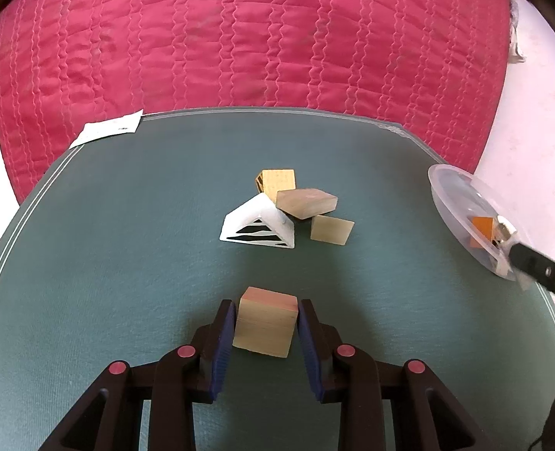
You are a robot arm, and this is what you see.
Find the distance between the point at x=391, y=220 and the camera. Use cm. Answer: Depth: 23.1 cm.
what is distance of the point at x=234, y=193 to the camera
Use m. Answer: I'd estimate 0.232 m.
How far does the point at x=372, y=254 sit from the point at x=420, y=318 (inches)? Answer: 2.7 in
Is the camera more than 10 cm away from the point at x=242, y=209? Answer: yes
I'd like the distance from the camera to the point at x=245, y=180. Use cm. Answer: It's about 25.0 cm away.
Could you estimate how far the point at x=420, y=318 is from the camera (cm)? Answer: Maybe 14.8 cm.
